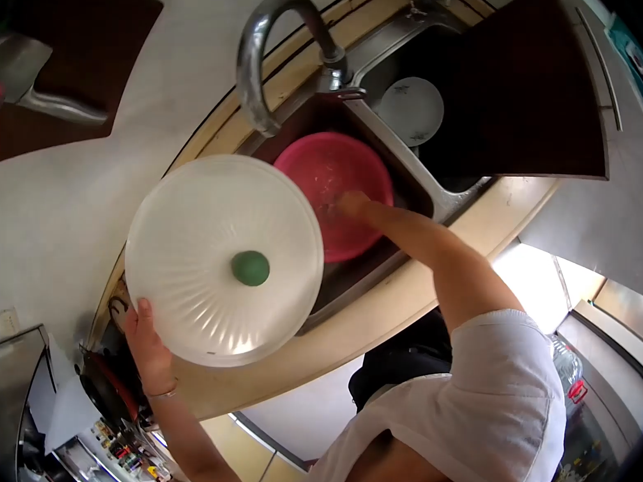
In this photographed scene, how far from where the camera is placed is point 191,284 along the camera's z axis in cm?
29.4

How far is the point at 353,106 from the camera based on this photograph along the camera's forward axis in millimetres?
415

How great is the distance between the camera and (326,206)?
0.54m

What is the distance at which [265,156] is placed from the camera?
20.07 inches

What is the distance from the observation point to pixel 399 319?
1.452ft

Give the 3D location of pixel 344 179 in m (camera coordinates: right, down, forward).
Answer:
(0.054, -0.142, 0.574)

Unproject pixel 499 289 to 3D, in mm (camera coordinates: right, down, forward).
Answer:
(184, 52, 210)

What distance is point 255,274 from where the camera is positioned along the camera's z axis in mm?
314

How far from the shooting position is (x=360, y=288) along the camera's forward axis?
1.513ft

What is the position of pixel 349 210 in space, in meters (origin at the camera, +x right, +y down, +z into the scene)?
(0.059, -0.064, 0.524)

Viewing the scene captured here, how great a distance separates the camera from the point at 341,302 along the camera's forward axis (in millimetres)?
473

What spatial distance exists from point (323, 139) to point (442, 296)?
425 mm

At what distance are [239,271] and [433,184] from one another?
351mm

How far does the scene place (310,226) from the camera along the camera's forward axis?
444mm
